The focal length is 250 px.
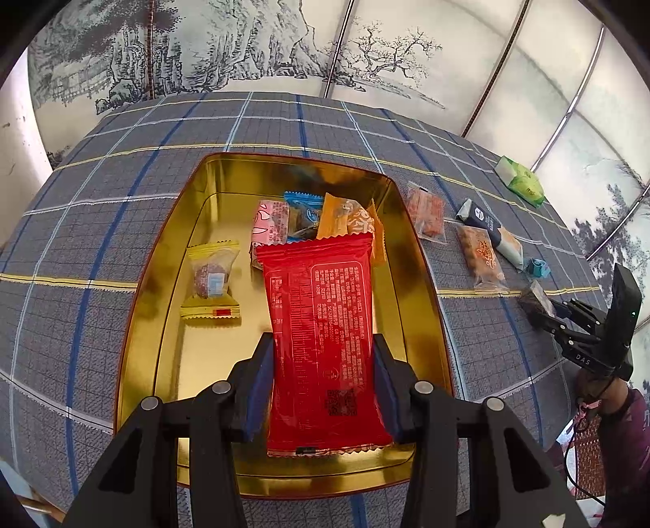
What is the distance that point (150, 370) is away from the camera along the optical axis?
0.389 feet

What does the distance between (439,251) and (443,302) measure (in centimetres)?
6.6

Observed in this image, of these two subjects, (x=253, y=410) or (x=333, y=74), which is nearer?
(x=253, y=410)

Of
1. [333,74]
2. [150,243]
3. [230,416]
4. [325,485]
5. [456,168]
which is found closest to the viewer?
[230,416]

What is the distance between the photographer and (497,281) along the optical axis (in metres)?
0.228

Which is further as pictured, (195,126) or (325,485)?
(195,126)

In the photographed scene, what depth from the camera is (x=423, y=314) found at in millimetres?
160

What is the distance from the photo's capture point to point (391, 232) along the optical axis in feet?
0.704

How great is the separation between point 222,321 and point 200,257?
4.9 centimetres

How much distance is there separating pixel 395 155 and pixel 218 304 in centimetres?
35.0

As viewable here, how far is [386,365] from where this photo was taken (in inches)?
3.64

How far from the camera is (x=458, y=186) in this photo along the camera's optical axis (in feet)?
1.188

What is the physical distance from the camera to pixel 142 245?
17.8cm

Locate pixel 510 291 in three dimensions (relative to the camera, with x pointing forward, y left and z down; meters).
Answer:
(0.250, -0.234, 0.019)

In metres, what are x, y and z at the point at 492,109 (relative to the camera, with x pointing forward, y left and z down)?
(0.574, -0.591, -0.581)

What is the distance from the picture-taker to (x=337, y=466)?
0.407 ft

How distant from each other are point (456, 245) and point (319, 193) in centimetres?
17.2
